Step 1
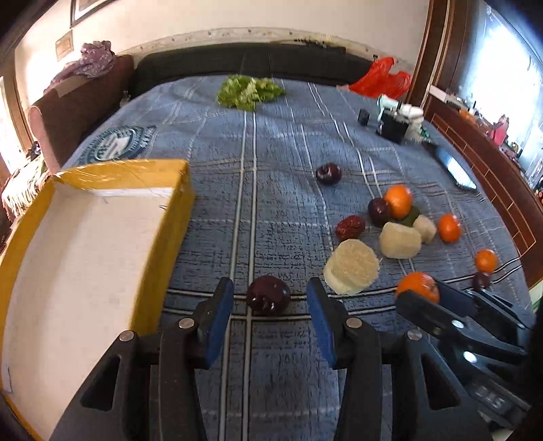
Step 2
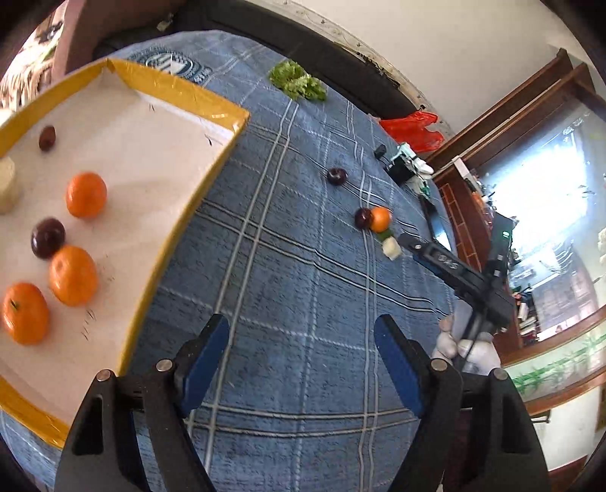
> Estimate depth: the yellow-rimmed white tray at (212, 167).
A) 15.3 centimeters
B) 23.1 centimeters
A) 15.3 centimeters
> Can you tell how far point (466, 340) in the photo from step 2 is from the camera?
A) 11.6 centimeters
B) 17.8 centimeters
B) 17.8 centimeters
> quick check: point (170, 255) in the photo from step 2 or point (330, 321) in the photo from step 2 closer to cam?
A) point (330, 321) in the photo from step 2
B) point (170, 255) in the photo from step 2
B) point (170, 255) in the photo from step 2
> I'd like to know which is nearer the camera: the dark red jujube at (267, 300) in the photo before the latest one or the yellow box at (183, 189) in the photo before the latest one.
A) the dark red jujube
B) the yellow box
A) the dark red jujube
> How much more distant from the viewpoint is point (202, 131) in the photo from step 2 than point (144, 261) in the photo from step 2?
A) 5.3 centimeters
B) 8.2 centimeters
B) 8.2 centimeters
